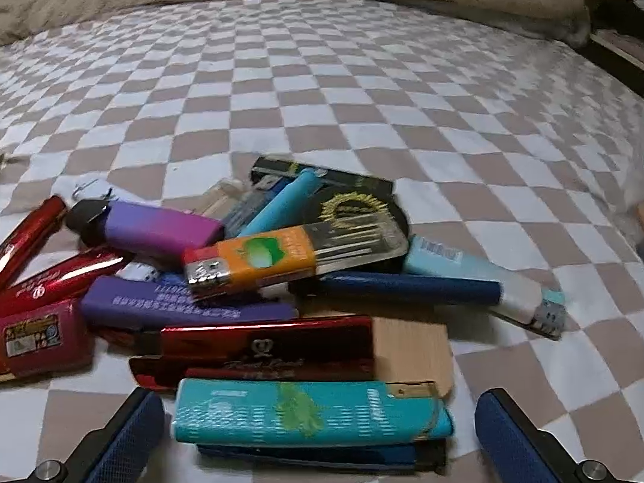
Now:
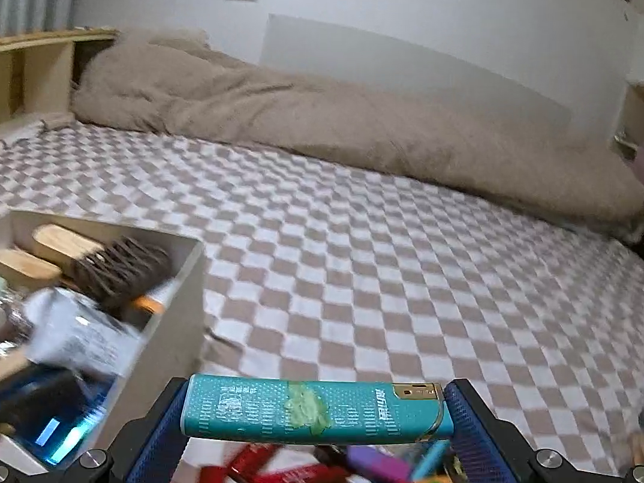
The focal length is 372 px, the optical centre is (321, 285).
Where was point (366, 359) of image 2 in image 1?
[197, 123]
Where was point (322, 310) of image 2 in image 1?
[150, 97]
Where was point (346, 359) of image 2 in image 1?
[167, 129]
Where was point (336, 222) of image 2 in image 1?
[194, 33]
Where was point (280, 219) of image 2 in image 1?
[127, 48]
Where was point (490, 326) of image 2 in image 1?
[396, 79]
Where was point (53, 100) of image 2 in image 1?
out of view
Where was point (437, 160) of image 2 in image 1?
out of view
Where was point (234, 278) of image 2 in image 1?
[54, 105]
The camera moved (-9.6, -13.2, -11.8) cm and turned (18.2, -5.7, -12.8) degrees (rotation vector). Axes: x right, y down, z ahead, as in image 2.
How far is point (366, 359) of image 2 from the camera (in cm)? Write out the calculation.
Match in image 1: (197, 123)
Lens distortion: too large to triangulate
Depth by eye ≈ 40.0 cm
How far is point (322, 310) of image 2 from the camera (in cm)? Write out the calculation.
Match in image 1: (150, 97)
Lens distortion: too large to triangulate
Depth by eye ≈ 45.8 cm
